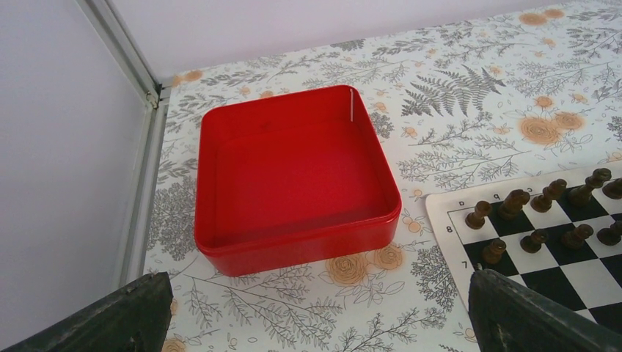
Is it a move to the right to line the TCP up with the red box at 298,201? Nope.
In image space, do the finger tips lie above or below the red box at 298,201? Below.
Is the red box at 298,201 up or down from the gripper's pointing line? down
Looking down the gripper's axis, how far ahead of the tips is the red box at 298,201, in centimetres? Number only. 22.9
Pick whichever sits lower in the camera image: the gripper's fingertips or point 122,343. Point 122,343.
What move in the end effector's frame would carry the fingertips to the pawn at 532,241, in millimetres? right: 197 / down: 105 / forward: 166
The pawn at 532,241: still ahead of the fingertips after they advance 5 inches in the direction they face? Yep.
